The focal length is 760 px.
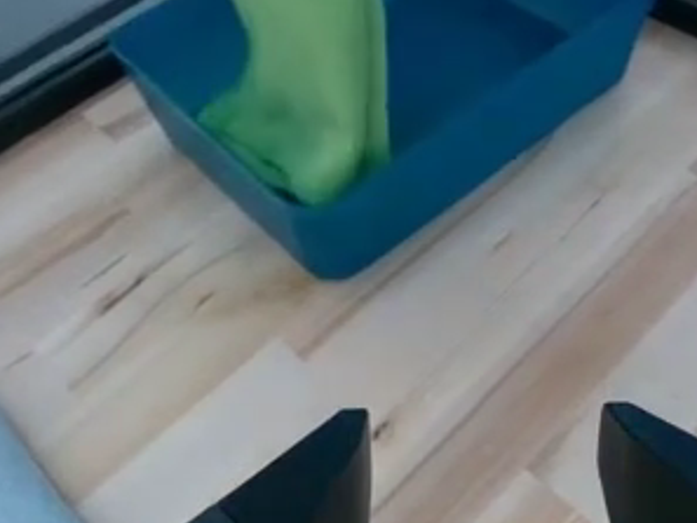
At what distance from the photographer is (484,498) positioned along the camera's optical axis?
12.16 inches

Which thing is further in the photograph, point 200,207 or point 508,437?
point 200,207

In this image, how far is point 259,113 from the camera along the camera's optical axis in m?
0.400

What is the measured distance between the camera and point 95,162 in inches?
18.34

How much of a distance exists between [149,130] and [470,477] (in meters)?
0.292

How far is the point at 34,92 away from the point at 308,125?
0.679 feet

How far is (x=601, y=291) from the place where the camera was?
1.192ft

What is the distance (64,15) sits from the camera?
209.9 centimetres

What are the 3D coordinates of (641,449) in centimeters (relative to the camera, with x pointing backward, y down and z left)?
(-8.6, 2.2, -3.4)

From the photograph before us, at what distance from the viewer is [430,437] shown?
0.329 meters

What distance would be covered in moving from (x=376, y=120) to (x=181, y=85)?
0.467ft

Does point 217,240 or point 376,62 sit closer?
point 376,62

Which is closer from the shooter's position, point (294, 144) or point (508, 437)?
point (508, 437)

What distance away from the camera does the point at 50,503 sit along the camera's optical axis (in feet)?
1.054

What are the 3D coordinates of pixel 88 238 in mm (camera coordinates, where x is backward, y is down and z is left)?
(-429, -12, 141)

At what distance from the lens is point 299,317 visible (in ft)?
1.241

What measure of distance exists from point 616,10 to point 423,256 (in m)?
0.164

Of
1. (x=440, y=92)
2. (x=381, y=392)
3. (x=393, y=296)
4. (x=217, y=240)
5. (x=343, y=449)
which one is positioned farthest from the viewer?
(x=440, y=92)

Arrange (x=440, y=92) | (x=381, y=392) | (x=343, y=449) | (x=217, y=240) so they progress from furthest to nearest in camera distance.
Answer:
(x=440, y=92) → (x=217, y=240) → (x=381, y=392) → (x=343, y=449)

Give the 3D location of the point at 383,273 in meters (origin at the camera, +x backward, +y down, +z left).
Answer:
(-0.388, 0.006, -0.019)

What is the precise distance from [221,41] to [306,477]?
41.7 centimetres

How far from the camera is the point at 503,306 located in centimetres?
36.6

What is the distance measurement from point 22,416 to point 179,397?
75mm
